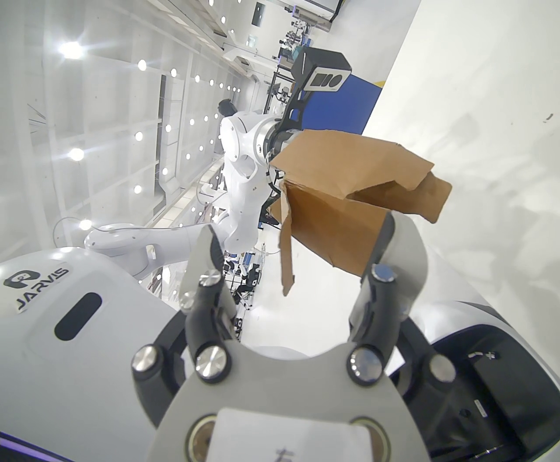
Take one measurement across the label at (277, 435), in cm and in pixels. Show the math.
True size ≈ 3.5 cm
Opposite edges: (212, 435), (369, 435)
Apparent size = 369 - 212 = 157 px
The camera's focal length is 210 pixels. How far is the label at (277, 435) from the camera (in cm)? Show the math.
Distance = focal length · true size / apparent size = 210 · 3.5 / 157 = 4.7 cm
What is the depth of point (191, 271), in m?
0.094
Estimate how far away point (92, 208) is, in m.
4.230
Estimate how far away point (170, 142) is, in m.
5.791
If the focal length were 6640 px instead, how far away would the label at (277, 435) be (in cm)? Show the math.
Distance = focal length · true size / apparent size = 6640 · 3.5 / 157 = 148.0 cm
